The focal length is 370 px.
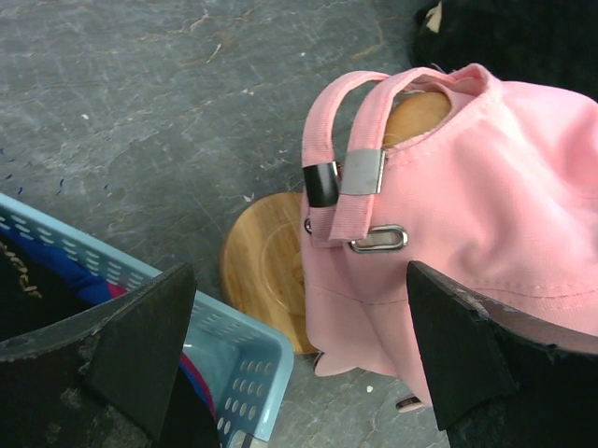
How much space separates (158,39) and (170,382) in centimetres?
36.5

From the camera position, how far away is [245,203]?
1.187 ft

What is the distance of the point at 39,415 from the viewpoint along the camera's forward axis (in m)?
0.062

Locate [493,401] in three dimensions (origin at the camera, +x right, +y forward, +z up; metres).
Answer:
(0.042, 0.081, -0.040)

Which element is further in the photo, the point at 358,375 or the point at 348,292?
the point at 358,375

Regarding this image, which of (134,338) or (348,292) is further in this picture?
(348,292)

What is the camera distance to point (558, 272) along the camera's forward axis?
0.451 ft

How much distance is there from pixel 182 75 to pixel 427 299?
349mm

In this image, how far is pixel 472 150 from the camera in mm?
151

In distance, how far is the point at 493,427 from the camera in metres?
0.082

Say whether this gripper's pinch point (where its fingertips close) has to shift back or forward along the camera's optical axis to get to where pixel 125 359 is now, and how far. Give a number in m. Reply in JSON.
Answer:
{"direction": "back", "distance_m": 0.059}

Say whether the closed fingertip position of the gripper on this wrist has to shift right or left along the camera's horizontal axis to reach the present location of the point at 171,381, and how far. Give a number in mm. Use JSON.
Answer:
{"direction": "left", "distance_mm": 42}

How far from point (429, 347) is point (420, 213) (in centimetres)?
5.6

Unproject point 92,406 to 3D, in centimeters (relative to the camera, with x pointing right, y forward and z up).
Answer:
(-4.5, 7.7, -3.9)

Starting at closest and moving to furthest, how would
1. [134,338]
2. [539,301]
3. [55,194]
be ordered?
[134,338] → [539,301] → [55,194]

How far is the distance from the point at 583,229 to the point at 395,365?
0.317 ft

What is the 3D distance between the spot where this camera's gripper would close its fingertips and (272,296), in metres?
0.176

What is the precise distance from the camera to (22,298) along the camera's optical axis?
167 millimetres

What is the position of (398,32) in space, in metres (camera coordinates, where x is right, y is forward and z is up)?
(0.149, 0.574, 0.304)

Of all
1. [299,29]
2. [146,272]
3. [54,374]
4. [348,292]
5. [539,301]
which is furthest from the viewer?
[299,29]

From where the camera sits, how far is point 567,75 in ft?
1.348

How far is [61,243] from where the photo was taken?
224mm

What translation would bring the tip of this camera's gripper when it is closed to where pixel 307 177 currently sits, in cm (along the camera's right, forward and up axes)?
(0.4, 2.4, 4.1)

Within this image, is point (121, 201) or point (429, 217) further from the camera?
point (121, 201)

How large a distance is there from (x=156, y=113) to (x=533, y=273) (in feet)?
1.096

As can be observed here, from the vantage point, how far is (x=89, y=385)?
0.075 m

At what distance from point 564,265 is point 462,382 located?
2.93 inches
